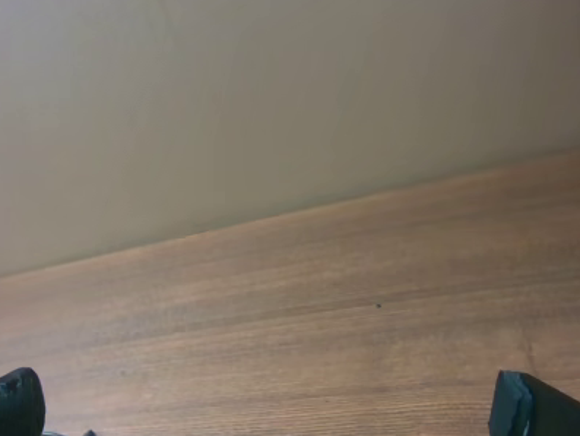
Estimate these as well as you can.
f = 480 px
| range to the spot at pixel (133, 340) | 0.489 m |
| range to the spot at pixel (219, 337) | 0.449 m |
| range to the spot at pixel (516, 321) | 0.356 m |
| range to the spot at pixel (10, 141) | 0.674 m |
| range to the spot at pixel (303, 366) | 0.381 m |
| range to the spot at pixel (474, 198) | 0.537 m |
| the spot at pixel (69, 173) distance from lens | 0.687 m |
